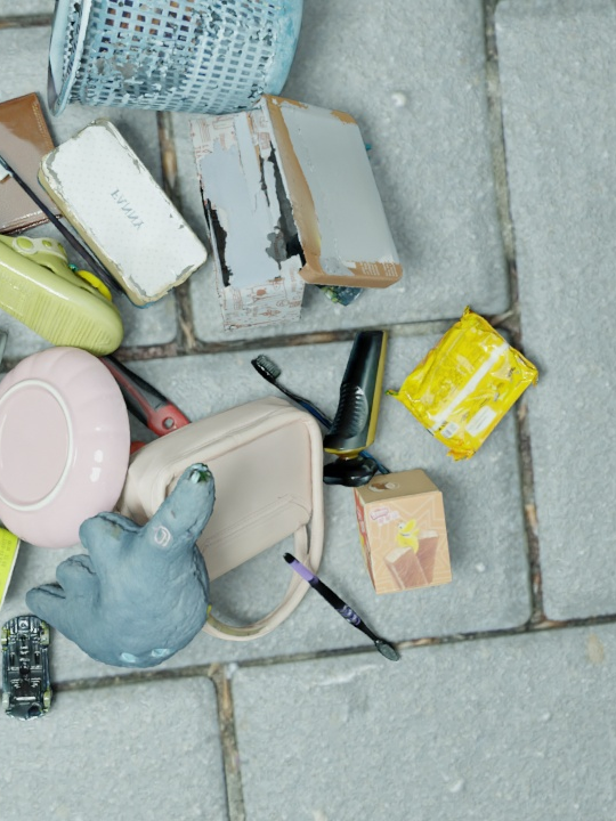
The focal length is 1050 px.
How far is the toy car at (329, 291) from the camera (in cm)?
105.1
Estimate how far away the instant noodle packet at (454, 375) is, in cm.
107.0
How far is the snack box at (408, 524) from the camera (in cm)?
104.5
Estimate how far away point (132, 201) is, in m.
0.972
